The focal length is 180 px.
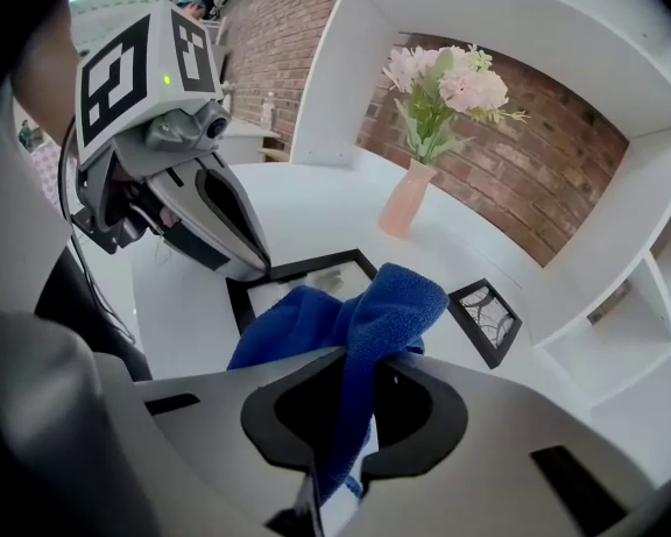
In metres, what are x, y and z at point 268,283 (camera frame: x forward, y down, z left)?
(0.159, 0.014, 0.062)

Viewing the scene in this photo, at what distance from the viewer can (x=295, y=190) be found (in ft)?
1.092

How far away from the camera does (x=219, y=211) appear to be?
11.1 cm

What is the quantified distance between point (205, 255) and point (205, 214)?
27mm

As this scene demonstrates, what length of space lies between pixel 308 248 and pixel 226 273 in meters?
0.113

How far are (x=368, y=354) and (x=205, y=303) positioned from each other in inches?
5.32

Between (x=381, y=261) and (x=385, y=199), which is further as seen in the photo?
(x=385, y=199)

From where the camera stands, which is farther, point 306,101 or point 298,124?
point 298,124

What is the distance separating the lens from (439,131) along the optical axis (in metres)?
0.167

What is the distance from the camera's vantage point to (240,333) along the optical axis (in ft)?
0.399

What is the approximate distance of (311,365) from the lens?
82 mm

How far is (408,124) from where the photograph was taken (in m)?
0.161

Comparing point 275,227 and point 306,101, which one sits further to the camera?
point 306,101

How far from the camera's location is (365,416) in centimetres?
8.5

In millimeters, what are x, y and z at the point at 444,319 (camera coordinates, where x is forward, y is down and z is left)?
(192, 66, -135)

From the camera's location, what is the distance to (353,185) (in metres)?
0.441

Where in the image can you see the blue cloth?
(329, 320)

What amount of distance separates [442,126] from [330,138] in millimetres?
393
